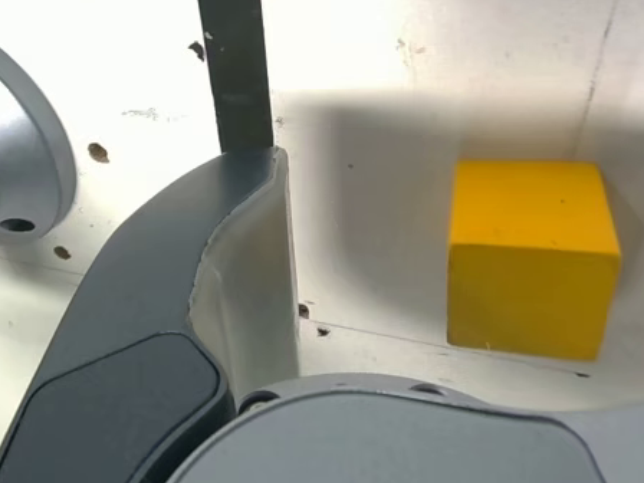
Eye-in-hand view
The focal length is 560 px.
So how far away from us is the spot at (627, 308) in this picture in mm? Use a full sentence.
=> The spot at (627, 308) sits 197 millimetres from the camera.
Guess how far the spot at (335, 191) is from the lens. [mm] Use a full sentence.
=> The depth of the spot at (335, 191) is 194 millimetres.
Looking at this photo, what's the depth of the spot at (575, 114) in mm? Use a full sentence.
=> Relative to the camera, the spot at (575, 114) sits at a depth of 157 millimetres.
